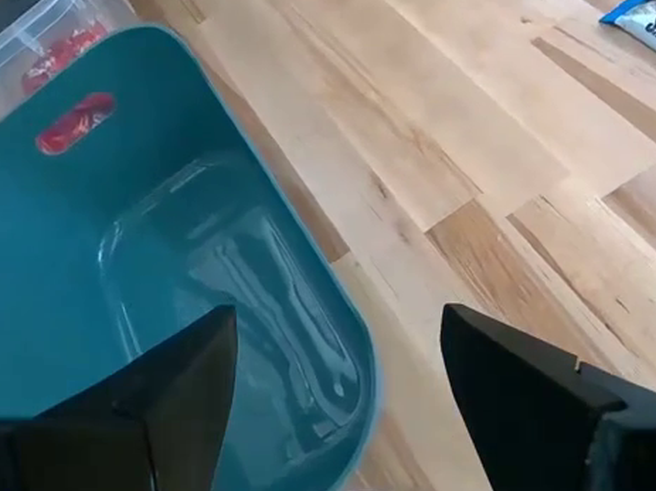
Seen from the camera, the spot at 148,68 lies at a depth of 28.2cm.
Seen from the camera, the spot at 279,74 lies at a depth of 37.5cm.
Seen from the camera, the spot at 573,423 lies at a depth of 6.4cm.
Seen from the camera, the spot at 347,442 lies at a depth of 25.8cm.
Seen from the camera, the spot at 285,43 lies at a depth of 38.4cm.
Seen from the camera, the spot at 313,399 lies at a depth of 27.8cm.
